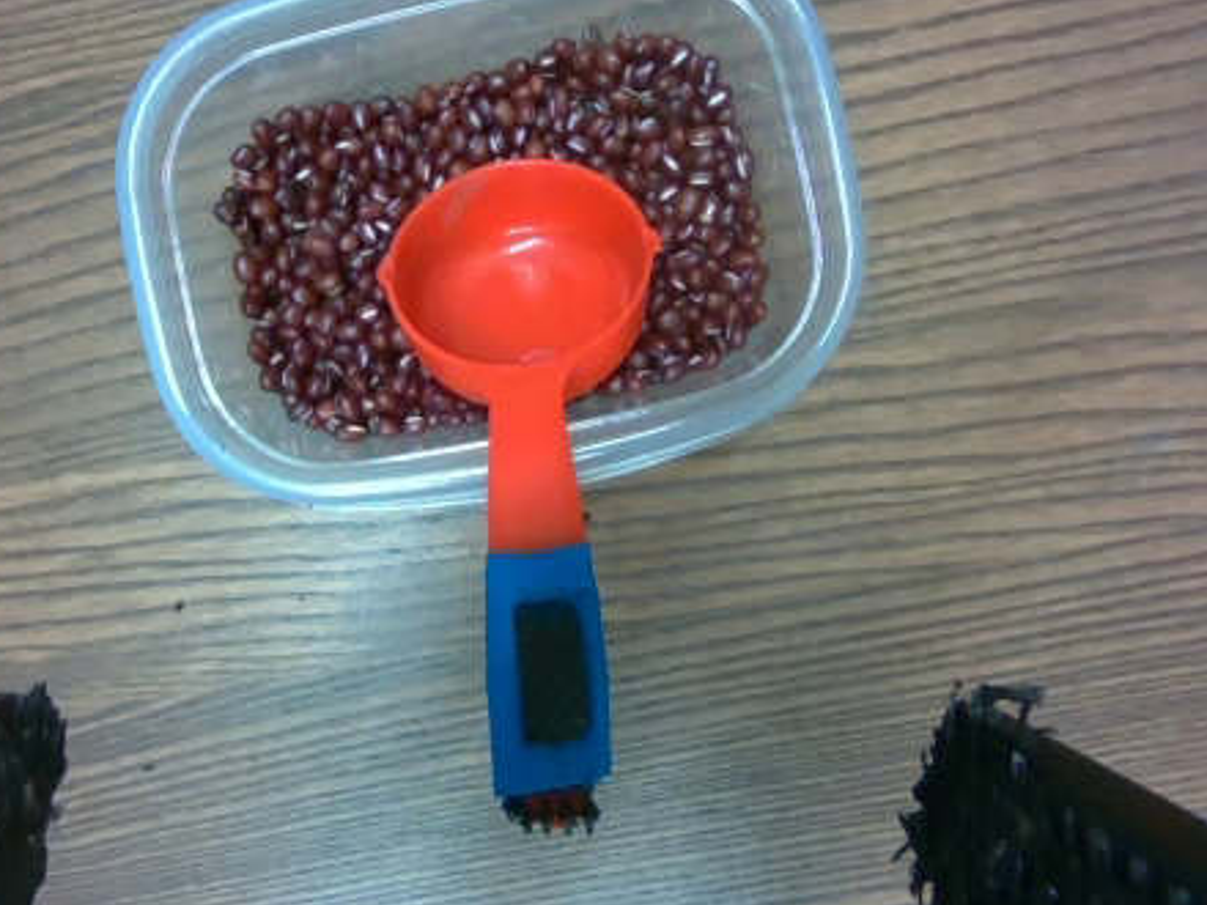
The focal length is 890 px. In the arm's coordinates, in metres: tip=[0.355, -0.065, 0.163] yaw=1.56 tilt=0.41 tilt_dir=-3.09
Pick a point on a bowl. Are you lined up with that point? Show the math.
Bowl: at (410, 20)
Where the gripper would land: (516, 589)
Gap right in the image ≈ -0.025 m
Gap up in the image ≈ 0.123 m
Image right, in the arm's axes = (cos(yaw), sin(yaw)) = (cos(1.56), sin(1.56)) = (0.011, 1.000)
Image up, in the arm's axes = (-sin(yaw), cos(yaw)) = (-1.000, 0.011)
Move = gap right * image right + gap up * image up = -0.025 * (0.011, 1.000) + 0.123 * (-1.000, 0.011) = (-0.123, -0.024) m
New position = tip + move = (0.355, -0.065) + (-0.123, -0.024) = (0.232, -0.089) m
Distance to move = sqrt((-0.123)^2 + (-0.024)^2) = 0.125 m
Lined up (within 0.02 m)? 0.125 >= 0.02, so no
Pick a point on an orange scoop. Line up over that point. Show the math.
Orange scoop: at (514, 275)
Where the gripper would land: (516, 589)
Gap right in the image ≈ -0.003 m
Gap up in the image ≈ 0.070 m
Image right, in the arm's axes = (cos(yaw), sin(yaw)) = (cos(1.56), sin(1.56)) = (0.011, 1.000)
Image up, in the arm's axes = (-sin(yaw), cos(yaw)) = (-1.000, 0.011)
Move = gap right * image right + gap up * image up = -0.003 * (0.011, 1.000) + 0.070 * (-1.000, 0.011) = (-0.070, -0.002) m
New position = tip + move = (0.355, -0.065) + (-0.070, -0.002) = (0.285, -0.067) m
Distance to move = sqrt((-0.070)^2 + (-0.002)^2) = 0.070 m
Lined up before moving (within 0.02 m)? 0.070 >= 0.02, so no
